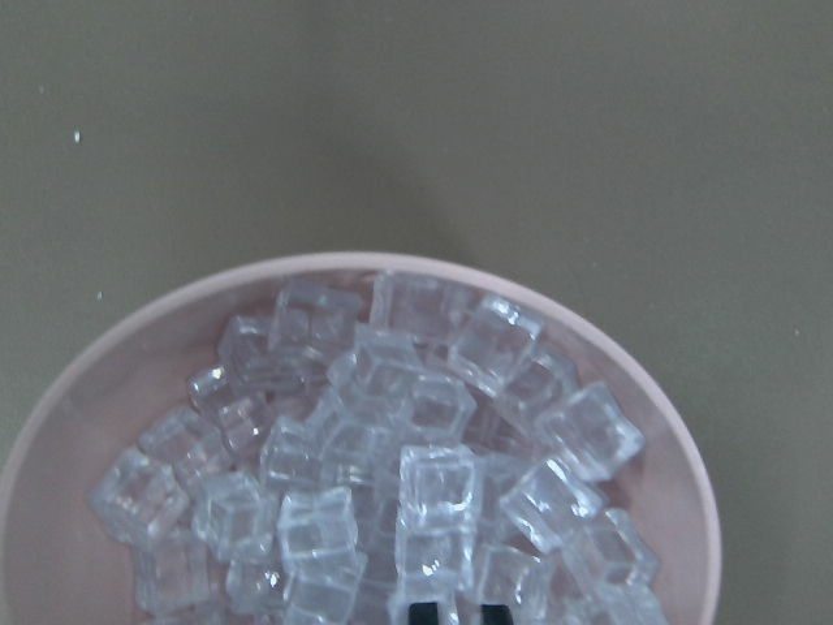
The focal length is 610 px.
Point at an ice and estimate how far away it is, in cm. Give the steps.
Position in the image: (139, 501)
Endpoints: (112, 536), (165, 465)
Size in the image = √((165 − 112)² + (536 − 465)²) = 89 px
Real size ≈ 3.0 cm
Distance from the camera = focal length × real size / size in the image = 610 × 3.0 / 89 = 20.6 cm
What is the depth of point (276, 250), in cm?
23.8
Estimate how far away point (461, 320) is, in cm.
19.6
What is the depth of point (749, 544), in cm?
27.9
